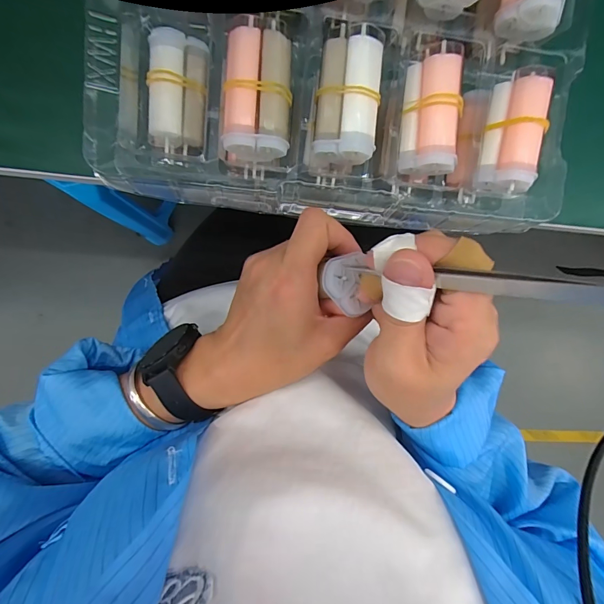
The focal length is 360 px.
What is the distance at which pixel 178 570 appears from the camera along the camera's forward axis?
5.85 inches

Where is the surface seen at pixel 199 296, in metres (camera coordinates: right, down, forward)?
(-0.105, -0.006, 0.370)

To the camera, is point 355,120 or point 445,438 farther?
point 445,438

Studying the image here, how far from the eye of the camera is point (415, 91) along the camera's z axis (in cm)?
21.5

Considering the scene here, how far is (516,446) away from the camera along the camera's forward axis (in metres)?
0.284

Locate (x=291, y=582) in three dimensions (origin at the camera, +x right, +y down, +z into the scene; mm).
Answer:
(-5, 122, 157)

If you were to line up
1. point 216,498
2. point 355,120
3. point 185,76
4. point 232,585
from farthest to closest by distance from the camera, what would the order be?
1. point 185,76
2. point 355,120
3. point 216,498
4. point 232,585

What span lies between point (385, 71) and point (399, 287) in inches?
6.84

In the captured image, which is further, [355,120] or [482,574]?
[355,120]

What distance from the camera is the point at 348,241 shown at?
215 millimetres

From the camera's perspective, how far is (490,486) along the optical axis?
28.4cm

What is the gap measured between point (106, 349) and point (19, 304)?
45.98 inches

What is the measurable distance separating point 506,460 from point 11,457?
14.30 inches

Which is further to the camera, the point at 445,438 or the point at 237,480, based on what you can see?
the point at 445,438

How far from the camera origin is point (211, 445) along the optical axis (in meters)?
0.206

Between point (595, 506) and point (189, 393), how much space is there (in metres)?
2.127

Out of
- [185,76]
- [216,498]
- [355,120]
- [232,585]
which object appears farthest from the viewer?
[185,76]

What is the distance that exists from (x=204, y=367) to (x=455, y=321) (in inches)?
6.09

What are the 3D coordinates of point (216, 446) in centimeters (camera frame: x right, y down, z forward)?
(-4.9, 8.2, 20.5)

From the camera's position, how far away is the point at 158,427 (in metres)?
0.252

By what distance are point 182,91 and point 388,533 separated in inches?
10.84

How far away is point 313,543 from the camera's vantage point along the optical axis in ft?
0.550

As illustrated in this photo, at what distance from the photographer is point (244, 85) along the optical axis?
0.634 ft
